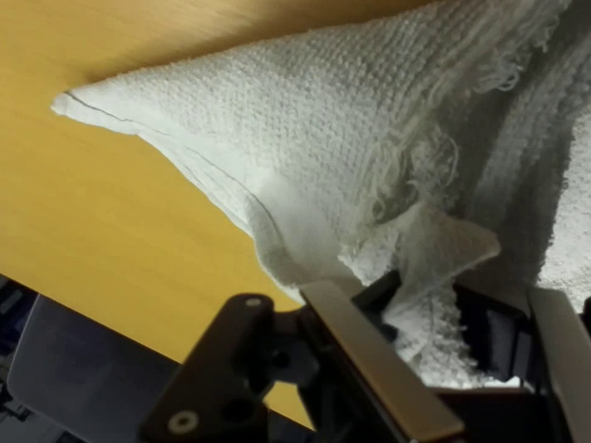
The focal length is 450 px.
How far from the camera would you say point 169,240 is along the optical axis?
0.471m

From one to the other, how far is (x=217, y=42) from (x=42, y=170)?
0.314 metres

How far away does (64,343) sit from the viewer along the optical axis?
847 mm

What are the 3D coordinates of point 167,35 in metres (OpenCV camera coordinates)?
(-0.076, -0.111, 0.276)

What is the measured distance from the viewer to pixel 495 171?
15.8 centimetres

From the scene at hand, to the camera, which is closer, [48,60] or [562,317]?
[562,317]

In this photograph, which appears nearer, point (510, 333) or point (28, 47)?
point (510, 333)

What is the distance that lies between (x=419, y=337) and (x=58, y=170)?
447 millimetres

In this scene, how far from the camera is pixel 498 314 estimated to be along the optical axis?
0.122m

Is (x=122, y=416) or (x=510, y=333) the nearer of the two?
(x=510, y=333)

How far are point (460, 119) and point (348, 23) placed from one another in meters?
0.087

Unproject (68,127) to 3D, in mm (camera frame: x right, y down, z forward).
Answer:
(-194, -80, 401)

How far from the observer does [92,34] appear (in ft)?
0.999

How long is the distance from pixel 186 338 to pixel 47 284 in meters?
0.297

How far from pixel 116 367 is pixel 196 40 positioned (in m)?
0.745

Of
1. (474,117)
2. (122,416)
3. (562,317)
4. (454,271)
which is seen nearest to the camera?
(562,317)

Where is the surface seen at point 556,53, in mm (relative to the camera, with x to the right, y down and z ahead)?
(95, -62, 160)

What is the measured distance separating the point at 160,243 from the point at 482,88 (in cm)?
39.4

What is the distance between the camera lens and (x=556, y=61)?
16.0 cm

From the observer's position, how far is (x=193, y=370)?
9.6 cm

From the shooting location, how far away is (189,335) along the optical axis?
65.5 cm

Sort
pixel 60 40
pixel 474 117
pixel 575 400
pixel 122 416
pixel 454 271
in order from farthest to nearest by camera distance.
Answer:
pixel 122 416
pixel 60 40
pixel 474 117
pixel 454 271
pixel 575 400

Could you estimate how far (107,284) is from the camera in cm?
65.1
